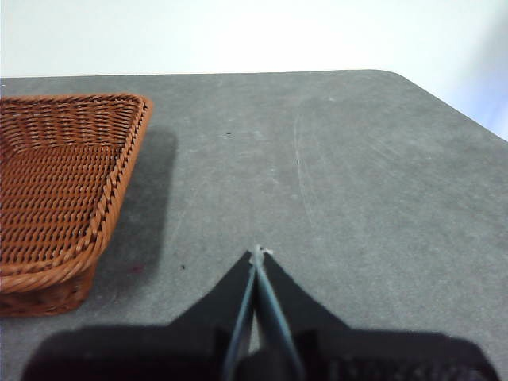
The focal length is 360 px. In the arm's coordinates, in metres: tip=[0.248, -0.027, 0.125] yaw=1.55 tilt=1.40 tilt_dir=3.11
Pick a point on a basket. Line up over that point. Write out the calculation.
Basket: at (55, 182)
Spot straight below the gripper: below the picture
Offset right in the picture ≈ -0.198 m
Offset up in the picture ≈ 0.209 m
Picture right, in the arm's axes = (cos(yaw), sin(yaw)) = (cos(1.55), sin(1.55)) = (0.021, 1.000)
Picture up, in the arm's axes = (-sin(yaw), cos(yaw)) = (-1.000, 0.021)
Move = offset right × picture right + offset up × picture up = -0.198 × (0.021, 1.000) + 0.209 × (-1.000, 0.021) = (-0.213, -0.194) m
New position = tip + move = (0.248, -0.027) + (-0.213, -0.194) = (0.035, -0.221) m
Distance to move = √((-0.213)² + (-0.194)²) = 0.288 m
Lined up before moving (within 0.02 m)? 0.288 ≥ 0.02, so no
